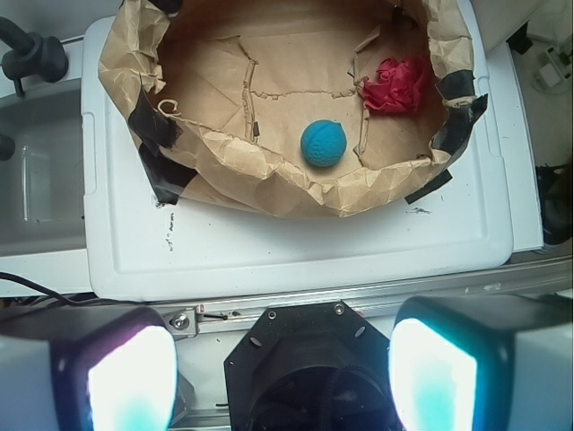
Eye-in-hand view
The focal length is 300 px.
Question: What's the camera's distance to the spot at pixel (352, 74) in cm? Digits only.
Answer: 31.2

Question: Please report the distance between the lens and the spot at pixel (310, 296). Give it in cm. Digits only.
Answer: 31.6

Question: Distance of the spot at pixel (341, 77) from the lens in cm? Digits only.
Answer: 31.2

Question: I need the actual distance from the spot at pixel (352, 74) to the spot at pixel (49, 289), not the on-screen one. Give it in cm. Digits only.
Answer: 42.2

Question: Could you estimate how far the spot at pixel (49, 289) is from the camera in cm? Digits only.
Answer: 32.9

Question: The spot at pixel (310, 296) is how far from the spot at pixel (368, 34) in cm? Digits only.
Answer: 29.1

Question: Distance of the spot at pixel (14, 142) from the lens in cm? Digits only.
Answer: 34.3

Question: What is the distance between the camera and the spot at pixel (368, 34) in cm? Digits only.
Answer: 31.1

